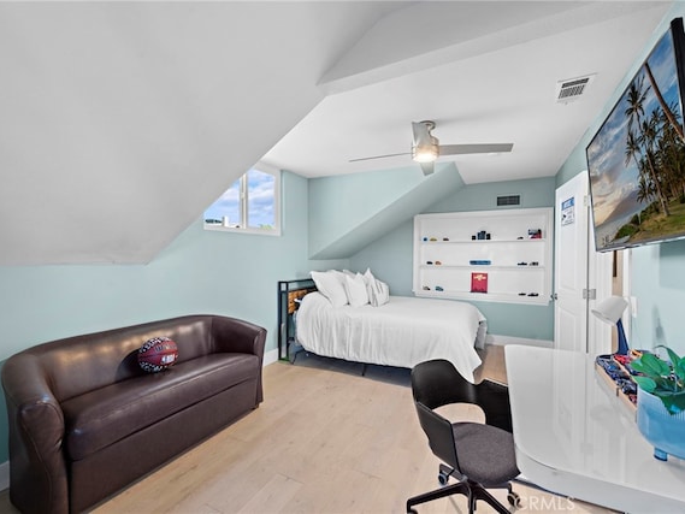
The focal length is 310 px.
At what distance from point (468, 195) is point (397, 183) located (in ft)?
4.92

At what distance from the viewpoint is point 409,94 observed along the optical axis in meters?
2.16

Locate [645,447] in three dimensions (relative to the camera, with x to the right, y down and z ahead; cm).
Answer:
(77, 48, 77)

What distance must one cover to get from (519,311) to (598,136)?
11.3 feet

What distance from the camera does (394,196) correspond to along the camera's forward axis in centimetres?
400

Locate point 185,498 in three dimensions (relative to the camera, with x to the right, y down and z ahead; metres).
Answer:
(-0.85, 1.33, 1.74)

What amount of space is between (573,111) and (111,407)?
3635 millimetres

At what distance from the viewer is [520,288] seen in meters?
4.50

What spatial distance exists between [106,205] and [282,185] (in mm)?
2417

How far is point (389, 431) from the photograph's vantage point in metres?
2.36

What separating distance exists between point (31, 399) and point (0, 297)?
859mm

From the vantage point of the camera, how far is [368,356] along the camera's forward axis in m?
3.32

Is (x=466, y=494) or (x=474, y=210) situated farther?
(x=474, y=210)

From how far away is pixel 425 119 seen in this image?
253 cm

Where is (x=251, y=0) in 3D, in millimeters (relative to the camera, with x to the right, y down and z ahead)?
(-353, -999, 1227)

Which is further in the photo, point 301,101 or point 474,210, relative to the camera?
point 474,210

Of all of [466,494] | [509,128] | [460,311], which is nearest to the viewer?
[466,494]

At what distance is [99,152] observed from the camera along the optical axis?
1545 mm

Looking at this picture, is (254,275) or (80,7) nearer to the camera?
(80,7)

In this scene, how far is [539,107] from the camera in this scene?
230 centimetres

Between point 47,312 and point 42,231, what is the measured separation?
0.60 meters

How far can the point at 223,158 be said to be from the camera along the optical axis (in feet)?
6.62

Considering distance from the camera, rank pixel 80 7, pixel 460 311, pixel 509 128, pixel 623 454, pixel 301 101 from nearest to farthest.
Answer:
pixel 623 454, pixel 80 7, pixel 301 101, pixel 509 128, pixel 460 311
